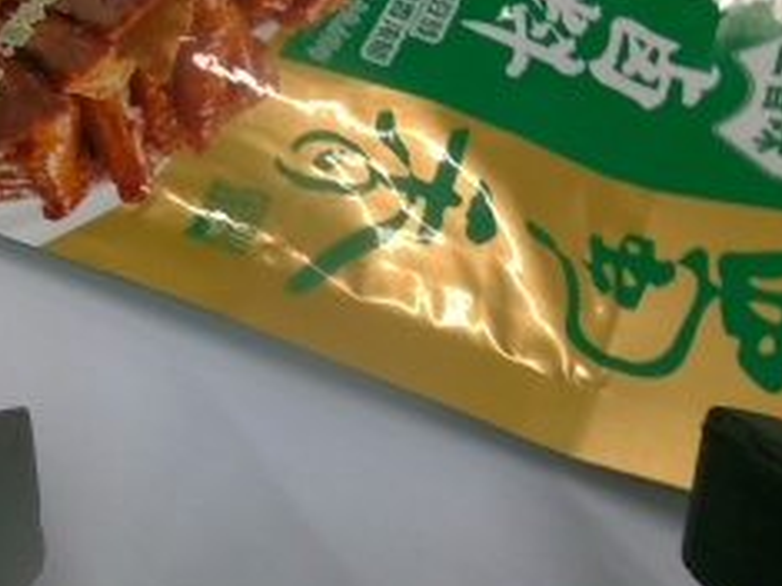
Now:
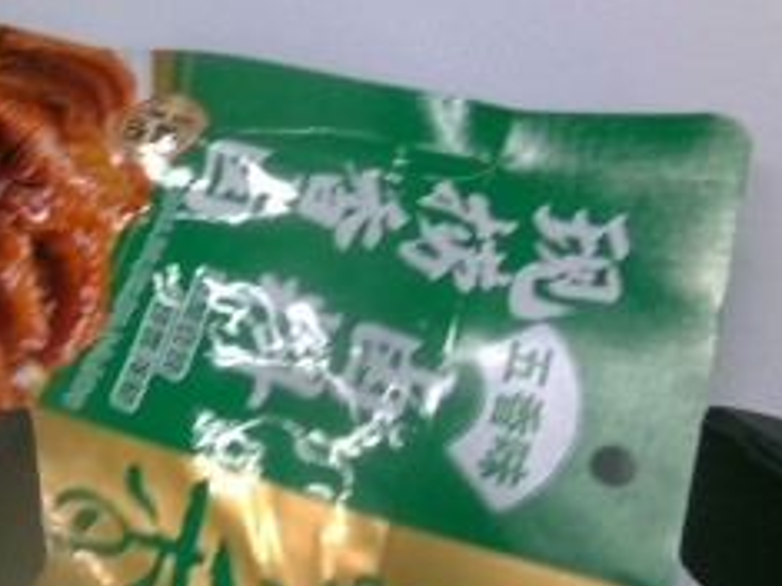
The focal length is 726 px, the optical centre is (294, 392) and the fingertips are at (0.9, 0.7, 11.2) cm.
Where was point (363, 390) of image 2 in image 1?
[623, 76]
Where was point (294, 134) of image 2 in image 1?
out of view
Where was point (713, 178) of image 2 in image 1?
out of view
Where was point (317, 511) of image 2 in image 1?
[579, 172]
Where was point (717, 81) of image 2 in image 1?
out of view
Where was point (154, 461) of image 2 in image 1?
[407, 109]
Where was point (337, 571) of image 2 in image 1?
[602, 228]
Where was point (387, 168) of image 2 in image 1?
out of view
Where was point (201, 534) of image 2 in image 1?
[458, 177]
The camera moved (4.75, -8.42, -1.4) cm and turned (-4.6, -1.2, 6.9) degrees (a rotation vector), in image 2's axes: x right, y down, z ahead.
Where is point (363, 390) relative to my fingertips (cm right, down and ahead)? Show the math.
In image 1: (623, 76)
Lens distortion: small
Corrected for the turn = (623, 76) rotated by (4.6, 1.2, -6.9) degrees = (610, -40)
Disparity in y = -40 − 390 = -430 px
Pixels from centre = -40 − 392 = -432 px
Depth = (focal length × move down − pixels from centre × move ahead) / disparity = (726 × (-8.42) − (-432) × (-1.4)) / (-430) = (-6112.92 − 604.8) / (-430) = -6717.72 / (-430) = 15.6 cm
Right of the camera = (x − centre x) × depth / focal length = (363 − 294) × 15.6 / 726 = 1.5 cm
Down from the camera = (y − centre y) × depth / focal length = (390 − 392) × 15.6 / 726 = 0.0 cm
From the fingertips = (right, down, depth) − fingertips = (1.5, 0.0, 15.6) − (0.9, 0.7, 11.2) = (0.6, -0.7, 4.4) cm
Between the fingers? no
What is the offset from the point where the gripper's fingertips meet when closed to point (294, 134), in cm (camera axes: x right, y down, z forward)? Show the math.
In image 1: out of view, so can't triangulate
Depth by eye ≈ 17.7 cm
Right of the camera = (x − centre x) × depth / focal length = (294 − 294) × 17.7 / 726 = 0.0 cm
Down from the camera = (y − centre y) × depth / focal length = (134 − 392) × 17.7 / 726 = -6.3 cm
From the fingertips = (right, down, depth) − fingertips = (0.0, -6.3, 17.7) − (0.9, 0.7, 11.2) = (-0.9, -7.0, 6.5) cm
Between the fingers? no
